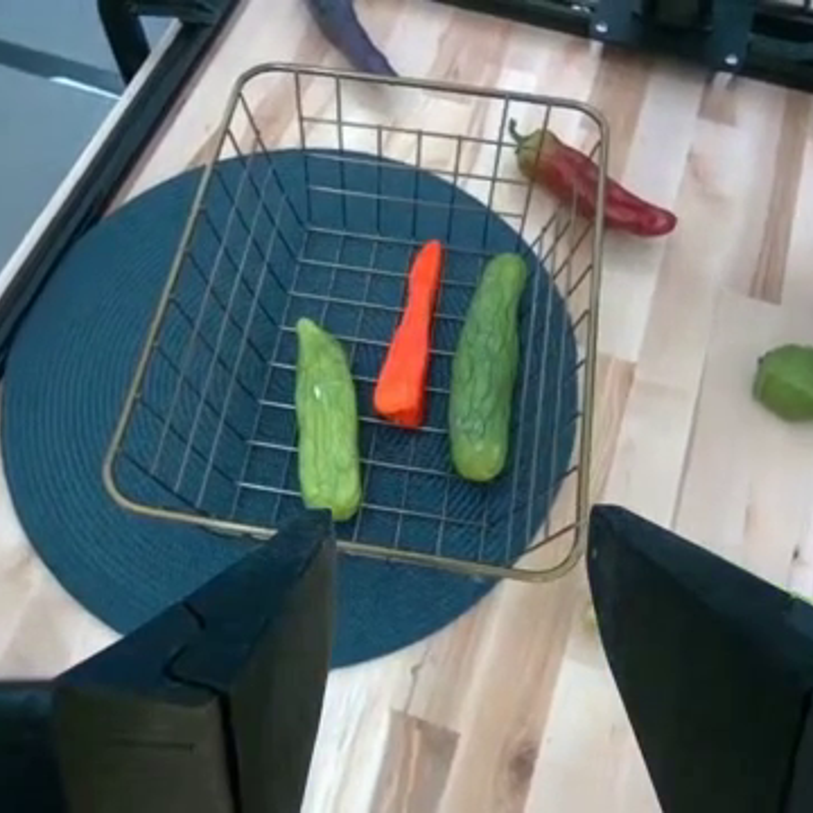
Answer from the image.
From the wrist camera, does the cucumber near [484, 364] show up left or right of the gripper? Use a full sentence. Relative to the end effector, the cucumber near [484, 364] falls on the right.
Could you tell me how far to the left or right the carrot near [398, 403] is from the fingers? Use a full sentence. The arm's lateral step to align the jaws with the carrot near [398, 403] is 0.3 in to the left.
Measured only along the gripper's pointing direction, how far away from the fingertips is the carrot near [398, 403]? Use a full sentence. In the gripper's forward direction, the gap from the tips to the carrot near [398, 403] measures 13.2 in.
Depth to the cucumber near [484, 364], please. Use a full sentence. From the lens, the cucumber near [484, 364] is about 17.8 in away.
